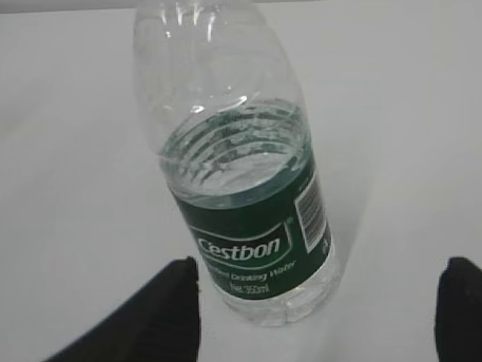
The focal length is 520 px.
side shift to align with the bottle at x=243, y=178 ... left 0.023m
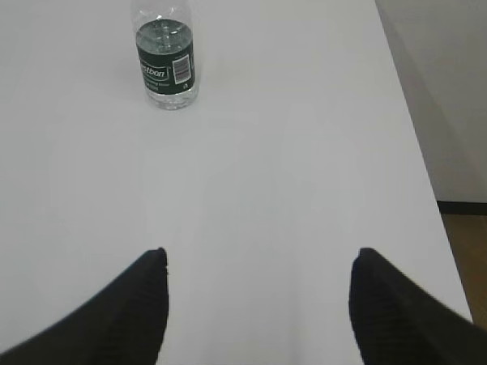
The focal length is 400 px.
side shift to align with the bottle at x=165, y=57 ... left 0.087m
